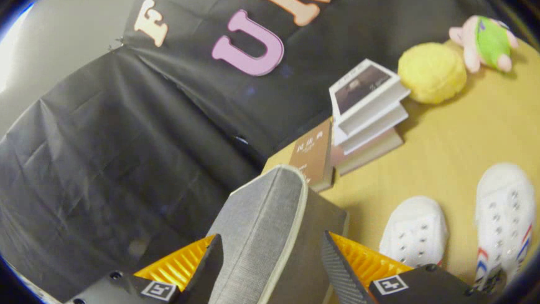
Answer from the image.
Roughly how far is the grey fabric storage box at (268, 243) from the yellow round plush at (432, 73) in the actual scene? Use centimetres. 41.1 centimetres.
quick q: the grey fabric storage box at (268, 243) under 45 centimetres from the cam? Yes.
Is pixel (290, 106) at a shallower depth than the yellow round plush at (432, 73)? No.
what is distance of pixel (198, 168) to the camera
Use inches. 37.0 inches.
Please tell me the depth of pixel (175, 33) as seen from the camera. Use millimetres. 795 millimetres.
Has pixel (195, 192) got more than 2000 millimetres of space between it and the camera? No.
